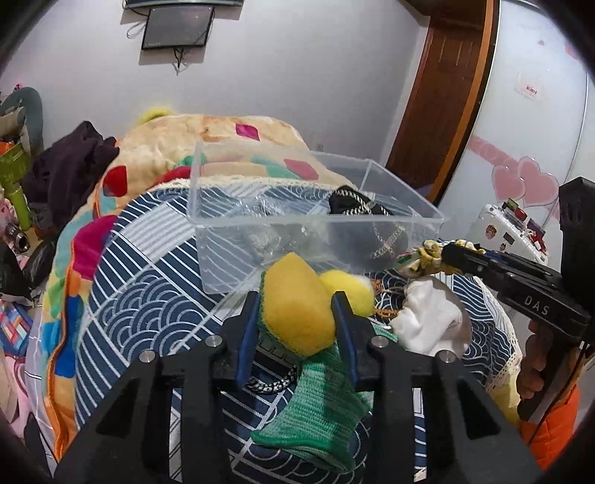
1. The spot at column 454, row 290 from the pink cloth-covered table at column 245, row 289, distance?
Pink cloth-covered table not visible.
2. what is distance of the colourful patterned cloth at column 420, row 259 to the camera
178 millimeters.
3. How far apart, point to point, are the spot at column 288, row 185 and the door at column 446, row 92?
2114 millimeters.
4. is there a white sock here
Yes.
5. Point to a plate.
No plate in this image.
